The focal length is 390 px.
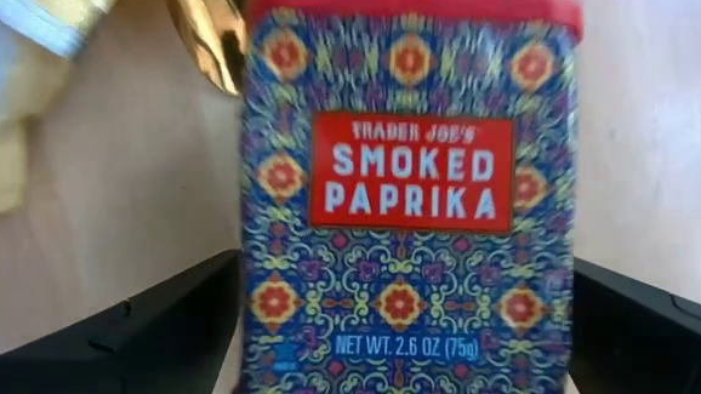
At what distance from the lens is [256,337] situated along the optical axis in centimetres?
6.8

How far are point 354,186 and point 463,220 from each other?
0.066 ft

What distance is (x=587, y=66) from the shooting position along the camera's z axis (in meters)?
0.12

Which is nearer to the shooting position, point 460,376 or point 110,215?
point 460,376

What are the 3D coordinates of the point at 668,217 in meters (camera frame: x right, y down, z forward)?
(0.100, 0.007, 0.121)

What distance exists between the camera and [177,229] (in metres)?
0.12

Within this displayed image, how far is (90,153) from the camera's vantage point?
0.12 meters

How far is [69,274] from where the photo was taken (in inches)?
4.47

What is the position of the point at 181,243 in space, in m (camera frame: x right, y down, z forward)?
(-0.049, 0.013, 0.115)

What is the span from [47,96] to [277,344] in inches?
3.69

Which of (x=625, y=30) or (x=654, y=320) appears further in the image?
(x=625, y=30)

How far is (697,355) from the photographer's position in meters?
0.06

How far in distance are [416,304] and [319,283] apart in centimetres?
1.7

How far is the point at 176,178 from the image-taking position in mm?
116

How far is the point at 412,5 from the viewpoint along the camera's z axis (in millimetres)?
69

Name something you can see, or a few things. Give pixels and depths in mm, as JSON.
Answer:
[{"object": "smoked paprika tin", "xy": [408, 194], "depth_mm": 69}]

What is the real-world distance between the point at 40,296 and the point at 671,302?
0.510 ft
